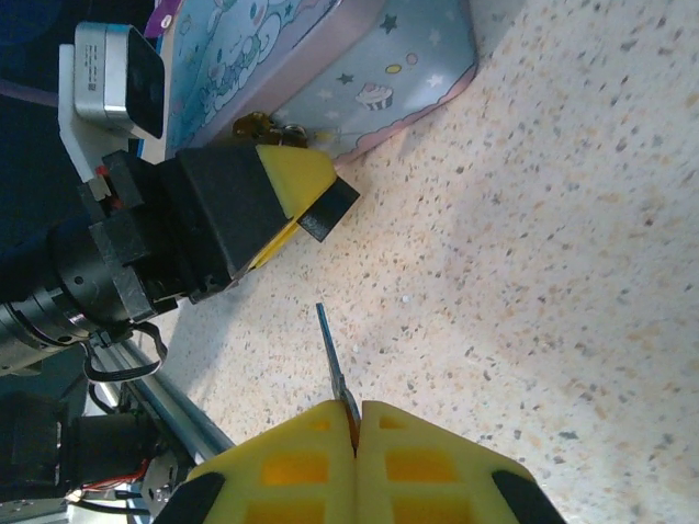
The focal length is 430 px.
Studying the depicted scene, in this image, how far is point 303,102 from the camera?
7.32 inches

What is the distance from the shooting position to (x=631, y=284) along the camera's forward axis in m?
0.131

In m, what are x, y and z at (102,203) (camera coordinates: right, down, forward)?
(-0.097, -0.023, 0.168)

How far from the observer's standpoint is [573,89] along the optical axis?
15.3 cm

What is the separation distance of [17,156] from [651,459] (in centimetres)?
74.9

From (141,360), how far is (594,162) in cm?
49.1

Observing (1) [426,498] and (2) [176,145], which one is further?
(2) [176,145]

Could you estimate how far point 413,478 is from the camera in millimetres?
73

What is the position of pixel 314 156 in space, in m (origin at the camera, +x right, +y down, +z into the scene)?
(-0.016, -0.049, 0.200)

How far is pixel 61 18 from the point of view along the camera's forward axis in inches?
23.78

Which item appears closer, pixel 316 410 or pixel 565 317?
pixel 316 410

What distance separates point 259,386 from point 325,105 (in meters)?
0.186

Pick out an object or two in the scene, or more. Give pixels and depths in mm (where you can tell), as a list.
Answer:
- pale blue cartoon tin (360,65): 167 mm
- key (333,355)
- padlock (265,127): 196 mm

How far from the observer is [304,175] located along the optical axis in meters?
0.192

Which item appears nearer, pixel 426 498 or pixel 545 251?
pixel 426 498

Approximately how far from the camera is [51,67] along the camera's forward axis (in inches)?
23.74

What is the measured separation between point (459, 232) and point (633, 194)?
0.065 meters

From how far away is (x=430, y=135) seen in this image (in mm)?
202
